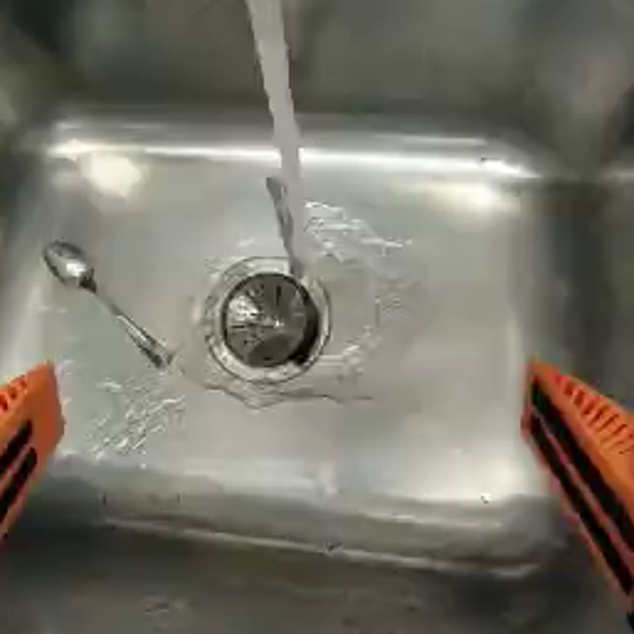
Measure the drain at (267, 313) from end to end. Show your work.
Actual size ≈ 10.8 cm
Endpoints: (267, 260), (267, 381)
Apparent size = 381 - 260 = 121 px
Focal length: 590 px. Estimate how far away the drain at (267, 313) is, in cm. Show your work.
Distance = focal length * actual size / apparent size = 590 * 10.8 / 121 = 52.7 cm
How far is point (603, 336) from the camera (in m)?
0.411
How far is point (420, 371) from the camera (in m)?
0.500
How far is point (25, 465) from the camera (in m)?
0.162
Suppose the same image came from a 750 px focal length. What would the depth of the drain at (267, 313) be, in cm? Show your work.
Distance = focal length * actual size / apparent size = 750 * 10.8 / 121 = 66.9 cm
